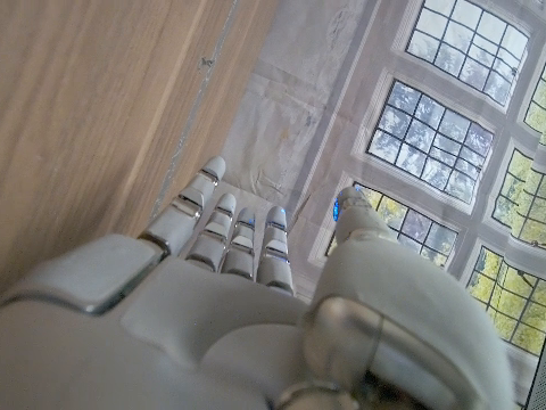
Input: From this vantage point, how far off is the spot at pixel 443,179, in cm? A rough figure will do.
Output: About 59 centimeters.
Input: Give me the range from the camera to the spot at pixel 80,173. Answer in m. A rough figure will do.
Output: 0.14 meters or so.
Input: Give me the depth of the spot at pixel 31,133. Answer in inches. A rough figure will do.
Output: It's roughly 4 inches from the lens.
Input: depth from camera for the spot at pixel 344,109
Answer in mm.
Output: Maybe 568 millimeters.
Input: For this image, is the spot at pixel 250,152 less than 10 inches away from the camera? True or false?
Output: False.
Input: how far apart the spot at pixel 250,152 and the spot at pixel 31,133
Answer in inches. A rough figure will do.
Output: The distance is about 18 inches.
